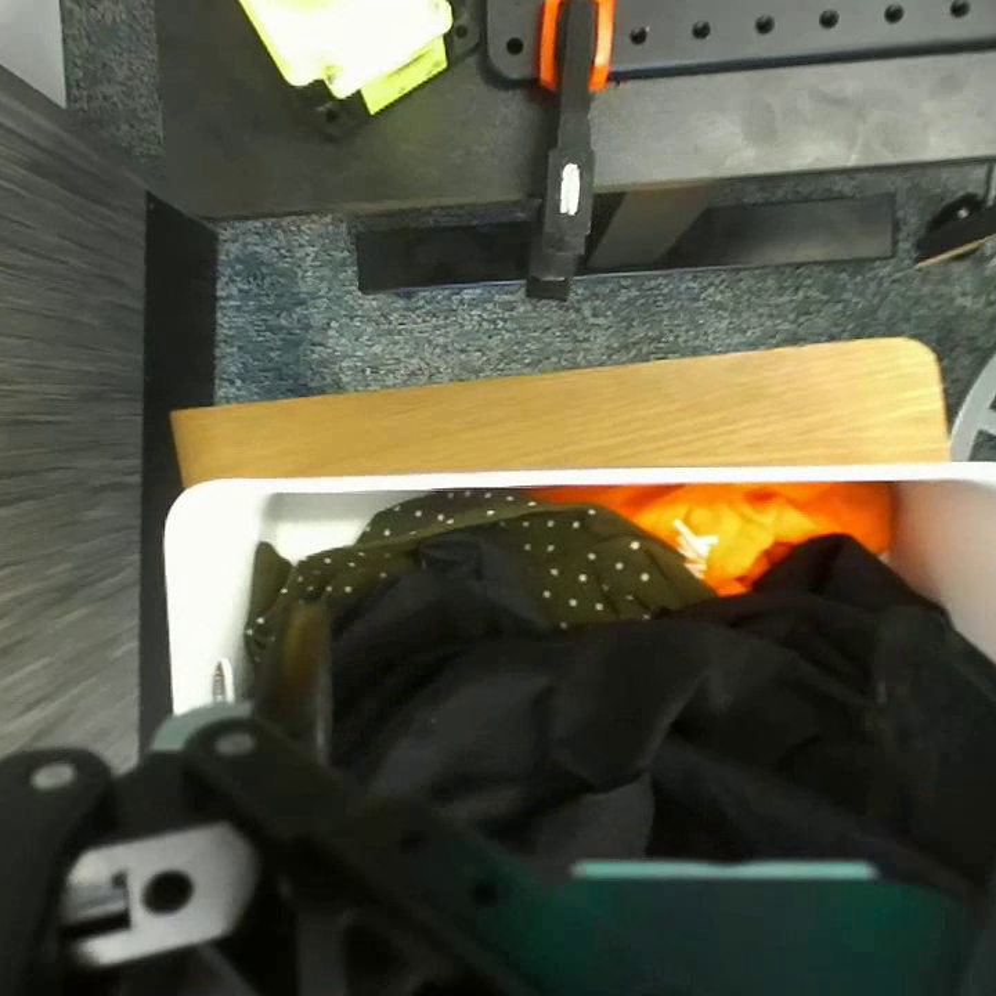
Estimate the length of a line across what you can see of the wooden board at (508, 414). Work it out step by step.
Physical size ≈ 45.0 cm
Edge pixels: (175, 428), (942, 398)
Apparent size = √((942 − 175)² + (428 − 398)²) = 768 px
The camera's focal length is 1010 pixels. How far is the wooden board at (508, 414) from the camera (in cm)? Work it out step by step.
Distance from the camera = focal length × physical size ÷ apparent size = 1010 × 45.0 ÷ 768 = 59.2 cm
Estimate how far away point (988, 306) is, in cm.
122.8
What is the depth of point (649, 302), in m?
1.265
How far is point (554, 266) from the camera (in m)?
0.472
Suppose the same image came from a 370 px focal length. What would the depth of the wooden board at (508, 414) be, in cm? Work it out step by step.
Distance from the camera = focal length × physical size ÷ apparent size = 370 × 45.0 ÷ 768 = 21.7 cm
